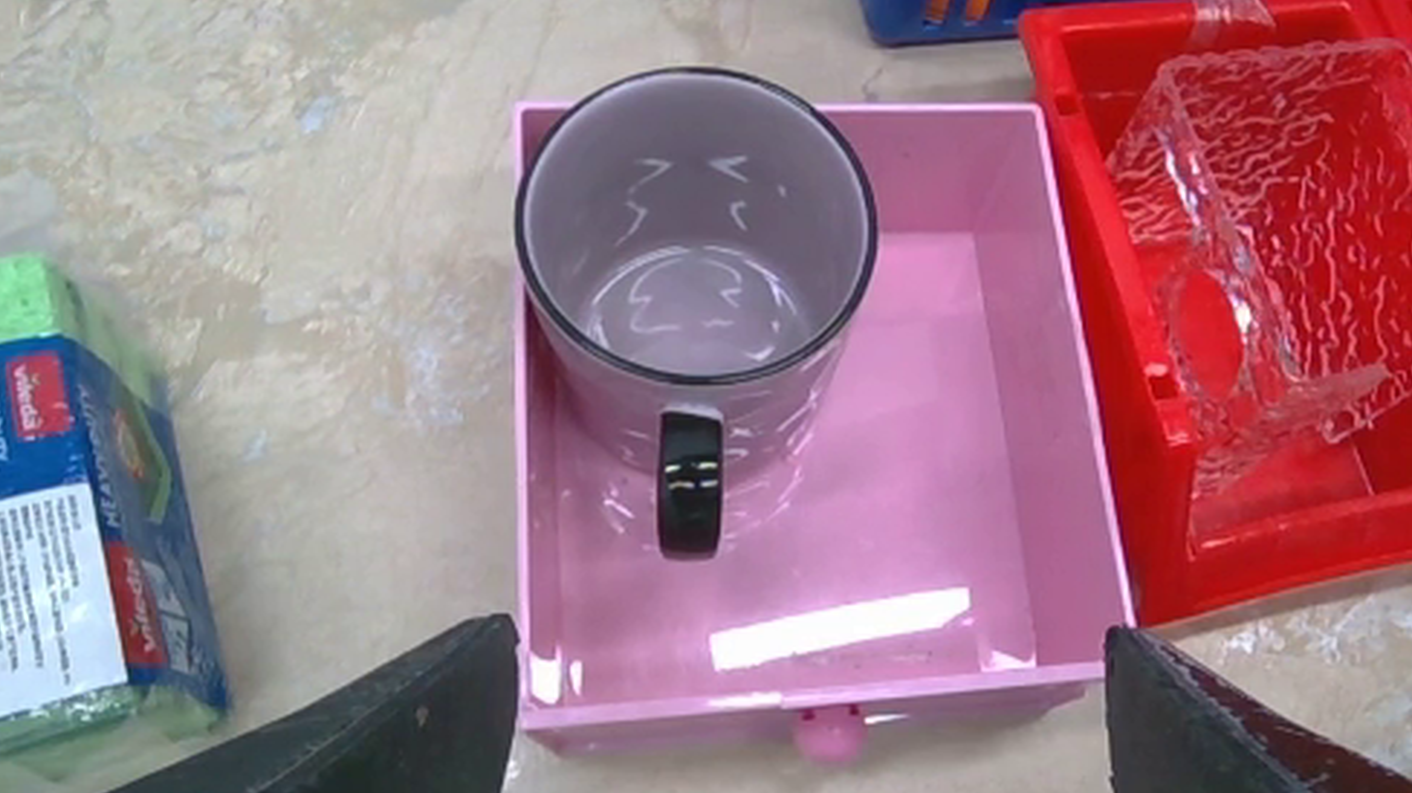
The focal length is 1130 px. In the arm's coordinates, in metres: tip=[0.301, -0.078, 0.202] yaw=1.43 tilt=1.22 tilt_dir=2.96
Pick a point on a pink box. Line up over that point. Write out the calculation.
Pink box: pixel (924, 568)
Going straight down, the gripper lands at: (749, 789)
Offset right in the image ≈ 0.051 m
Offset up in the image ≈ 0.066 m
Image right, in the arm's axes = (cos(yaw), sin(yaw)) = (cos(1.43), sin(1.43)) = (0.140, 0.990)
Image up, in the arm's axes = (-sin(yaw), cos(yaw)) = (-0.990, 0.140)
Move = offset right · image right + offset up · image up = 0.051 · (0.140, 0.990) + 0.066 · (-0.990, 0.140) = (-0.058, 0.060) m
Target = tip + move = (0.301, -0.078) + (-0.058, 0.060) = (0.243, -0.018) m
Length of the move = √((-0.058)² + 0.060²) = 0.083 m
Lined up before moving (within 0.02 m)? 0.083 ≥ 0.02, so no
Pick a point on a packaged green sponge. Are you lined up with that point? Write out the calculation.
Packaged green sponge: pixel (70, 620)
Going straight down, the gripper lands at: (749, 789)
Offset right in the image ≈ -0.155 m
Offset up in the image ≈ 0.027 m
Image right, in the arm's axes = (cos(yaw), sin(yaw)) = (cos(1.43), sin(1.43)) = (0.140, 0.990)
Image up, in the arm's axes = (-sin(yaw), cos(yaw)) = (-0.990, 0.140)
Move = offset right · image right + offset up · image up = -0.155 · (0.140, 0.990) + 0.027 · (-0.990, 0.140) = (-0.048, -0.150) m
Target = tip + move = (0.301, -0.078) + (-0.048, -0.150) = (0.253, -0.228) m
Length of the move = √((-0.048)² + (-0.150)²) = 0.157 m
Lined up (within 0.02 m)? 0.157 ≥ 0.02, so no
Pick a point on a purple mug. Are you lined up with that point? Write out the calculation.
Purple mug: pixel (692, 206)
Going straight down, the gripper lands at: (749, 789)
Offset right in the image ≈ -0.025 m
Offset up in the image ≈ 0.160 m
Image right, in the arm's axes = (cos(yaw), sin(yaw)) = (cos(1.43), sin(1.43)) = (0.140, 0.990)
Image up, in the arm's axes = (-sin(yaw), cos(yaw)) = (-0.990, 0.140)
Move = offset right · image right + offset up · image up = -0.025 · (0.140, 0.990) + 0.160 · (-0.990, 0.140) = (-0.162, -0.002) m
Target = tip + move = (0.301, -0.078) + (-0.162, -0.002) = (0.139, -0.080) m
Length of the move = √((-0.162)² + (-0.002)²) = 0.162 m
Lined up (within 0.02 m)? 0.162 ≥ 0.02, so no
